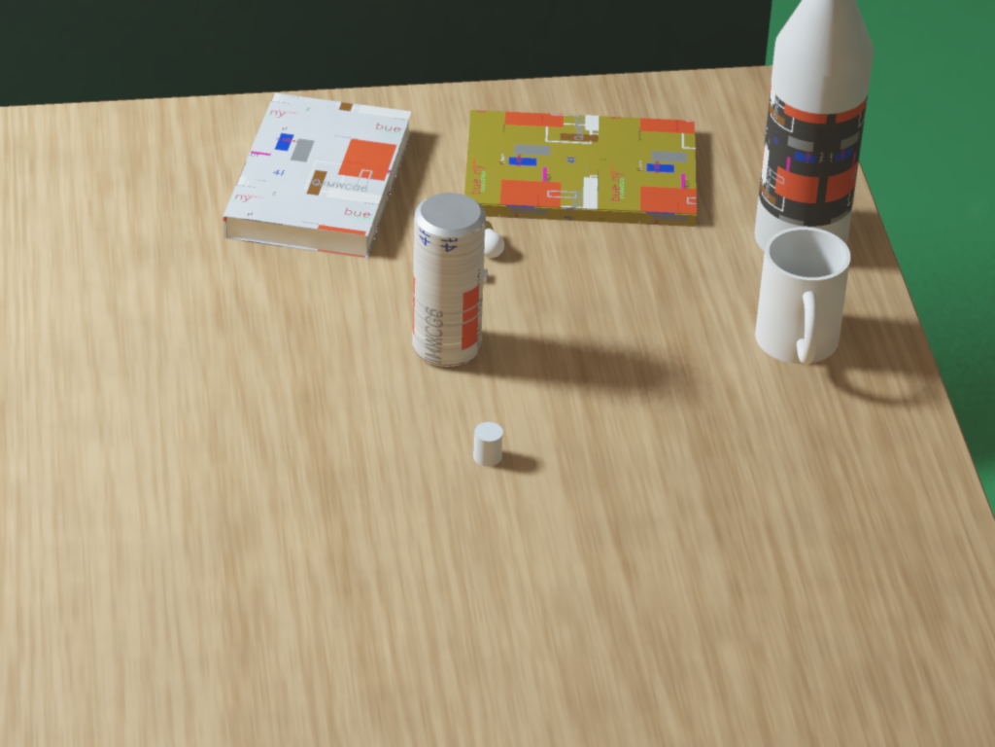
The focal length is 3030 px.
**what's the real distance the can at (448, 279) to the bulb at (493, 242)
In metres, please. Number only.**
0.16

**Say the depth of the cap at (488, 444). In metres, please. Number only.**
2.23

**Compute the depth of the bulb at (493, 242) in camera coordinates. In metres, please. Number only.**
2.42

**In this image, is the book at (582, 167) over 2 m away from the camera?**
yep

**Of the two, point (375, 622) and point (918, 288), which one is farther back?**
point (918, 288)

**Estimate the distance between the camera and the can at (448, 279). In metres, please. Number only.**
2.27

